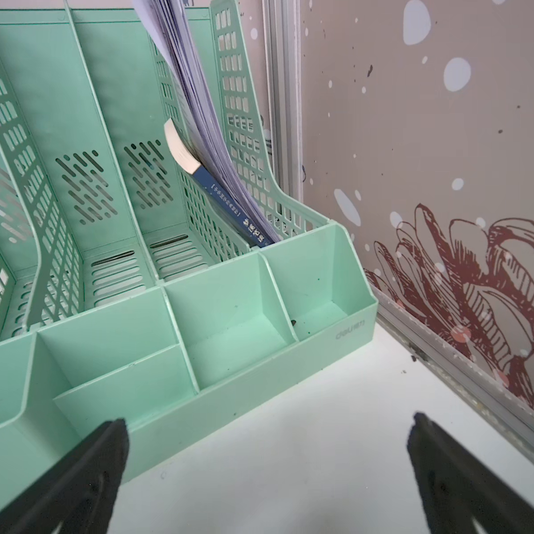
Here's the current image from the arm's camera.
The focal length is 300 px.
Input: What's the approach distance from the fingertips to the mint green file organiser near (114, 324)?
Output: Around 11.0 cm to go.
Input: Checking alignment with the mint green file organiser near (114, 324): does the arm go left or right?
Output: left
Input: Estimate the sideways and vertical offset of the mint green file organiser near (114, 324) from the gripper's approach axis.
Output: It's 10.9 cm to the left and 4.3 cm down.
